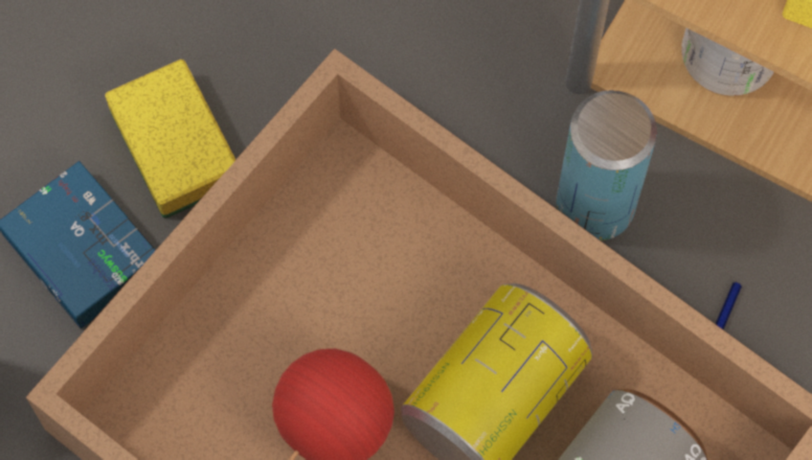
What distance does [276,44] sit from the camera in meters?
1.474

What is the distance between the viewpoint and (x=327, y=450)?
1.311m

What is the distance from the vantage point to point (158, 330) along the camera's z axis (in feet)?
4.588

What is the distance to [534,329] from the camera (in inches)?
52.05

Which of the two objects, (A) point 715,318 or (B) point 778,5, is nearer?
(B) point 778,5

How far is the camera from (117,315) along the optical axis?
1326mm

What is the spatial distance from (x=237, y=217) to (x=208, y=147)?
2.15 inches

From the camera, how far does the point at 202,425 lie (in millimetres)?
1376

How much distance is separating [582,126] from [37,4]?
0.415m

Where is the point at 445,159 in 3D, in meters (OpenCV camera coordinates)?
(0.026, -0.045, 1.376)

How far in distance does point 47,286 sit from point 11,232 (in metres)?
0.043

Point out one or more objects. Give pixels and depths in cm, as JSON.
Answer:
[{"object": "can", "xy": [606, 162], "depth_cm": 130.1}]

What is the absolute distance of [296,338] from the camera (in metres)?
1.397

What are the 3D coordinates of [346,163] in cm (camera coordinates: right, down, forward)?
(-4.0, -4.5, 144.0)

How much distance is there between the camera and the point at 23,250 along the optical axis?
1.395 meters

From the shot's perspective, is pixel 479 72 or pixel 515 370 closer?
pixel 515 370

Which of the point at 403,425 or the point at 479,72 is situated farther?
the point at 479,72

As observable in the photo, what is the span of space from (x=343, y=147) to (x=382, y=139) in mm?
32
